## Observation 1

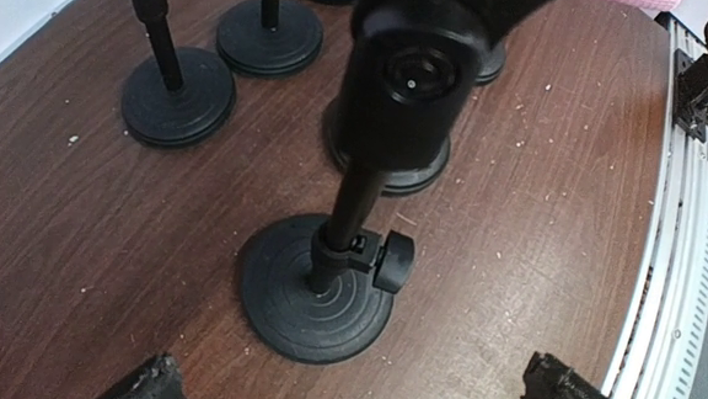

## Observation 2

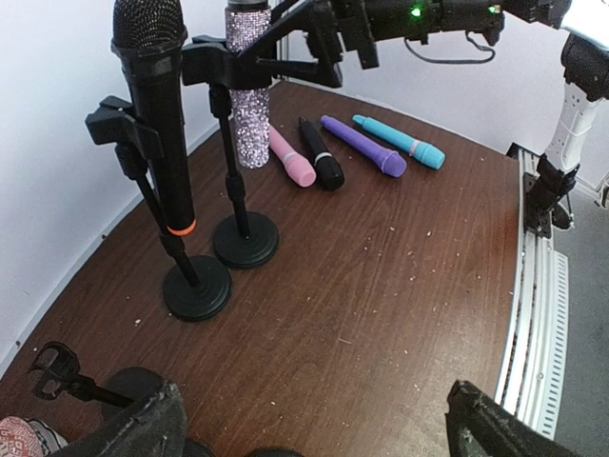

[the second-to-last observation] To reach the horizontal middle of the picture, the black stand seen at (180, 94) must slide right.
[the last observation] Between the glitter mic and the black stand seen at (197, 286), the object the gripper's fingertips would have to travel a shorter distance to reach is the glitter mic.
